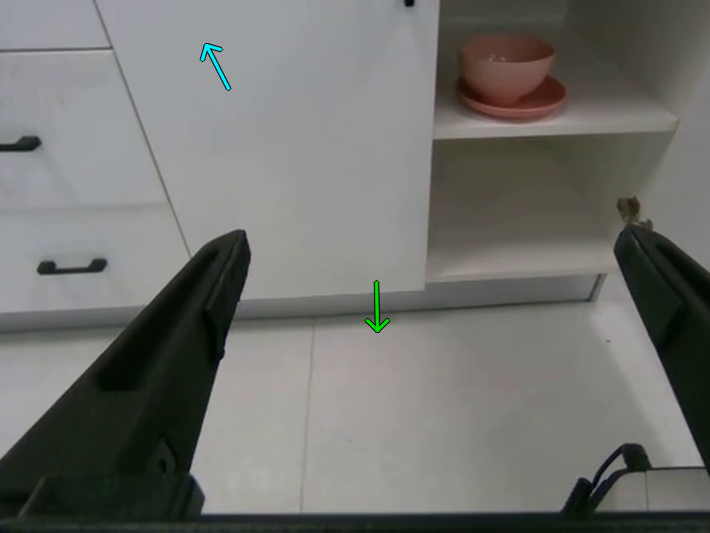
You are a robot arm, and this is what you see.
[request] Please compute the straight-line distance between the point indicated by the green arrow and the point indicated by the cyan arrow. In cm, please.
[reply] 54.0 centimetres
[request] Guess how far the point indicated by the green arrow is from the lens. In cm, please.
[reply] 91.8 centimetres
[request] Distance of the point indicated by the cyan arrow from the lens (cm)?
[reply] 60.4 centimetres
